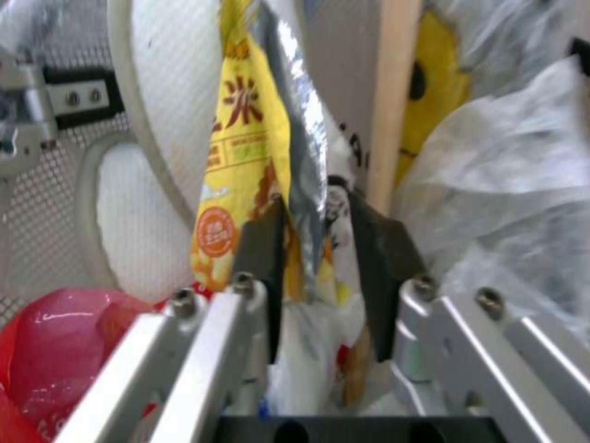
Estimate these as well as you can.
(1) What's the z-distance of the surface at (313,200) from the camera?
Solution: 4.6 in.
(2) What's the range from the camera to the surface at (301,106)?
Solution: 4.5 in.
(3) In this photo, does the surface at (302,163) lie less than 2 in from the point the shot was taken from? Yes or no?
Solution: No.
